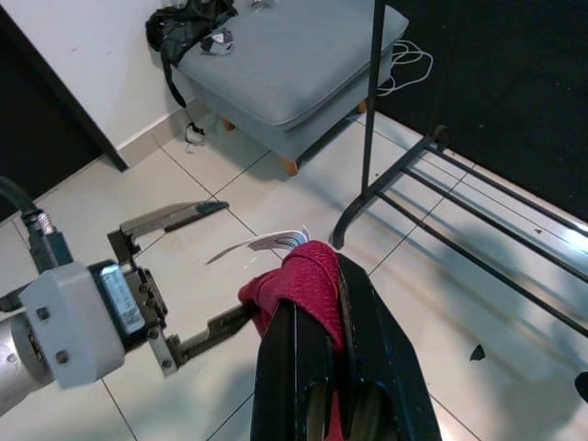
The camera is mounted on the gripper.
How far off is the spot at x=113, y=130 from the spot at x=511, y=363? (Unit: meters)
About 1.268 meters apart.
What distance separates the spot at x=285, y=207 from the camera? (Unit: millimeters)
Estimated at 1107 millimeters.
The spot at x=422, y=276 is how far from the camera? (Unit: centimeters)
Depth: 94.1 centimeters.
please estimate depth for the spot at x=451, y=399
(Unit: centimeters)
Close to 79.3 centimeters.
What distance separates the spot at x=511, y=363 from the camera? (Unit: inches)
It's about 32.0 inches away.
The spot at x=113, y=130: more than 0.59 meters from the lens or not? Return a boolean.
true
